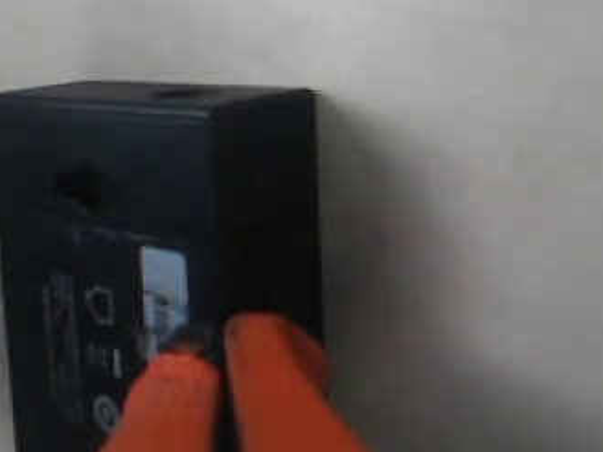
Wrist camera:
Does the gap between the lens and the spot at (x=480, y=416) exceed 200 mm?
1) Yes
2) No
Answer: 2
Give me the range from the camera to the spot at (x=517, y=164).
1) 113 mm
2) 80 mm
3) 159 mm
4) 57 mm
Answer: 1
Estimate the distance from the camera to the spot at (x=580, y=164).
1) 214 mm
2) 108 mm
Answer: 2
Quick one: depth of the spot at (x=217, y=234)?
1) 162 mm
2) 108 mm
Answer: 2
How far back from the lens is the spot at (x=304, y=180)?
1) 187 mm
2) 127 mm
Answer: 2
